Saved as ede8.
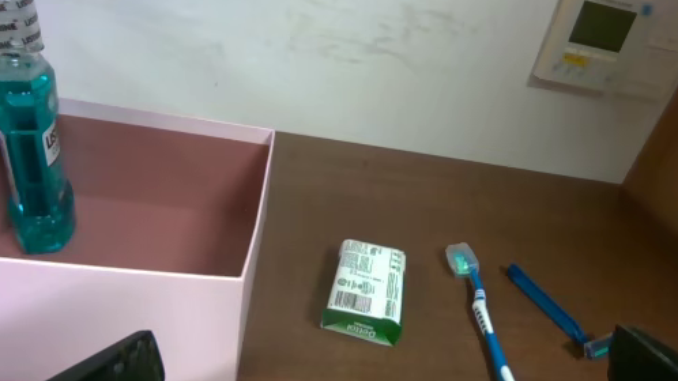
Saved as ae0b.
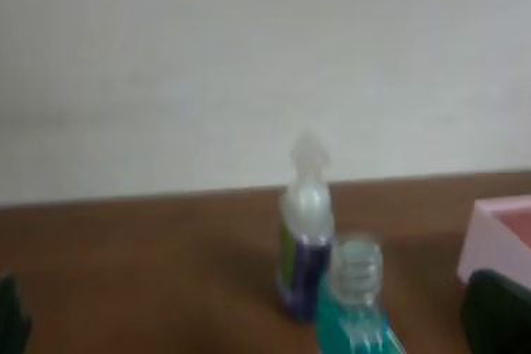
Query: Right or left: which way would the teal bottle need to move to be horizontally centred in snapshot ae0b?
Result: Left.
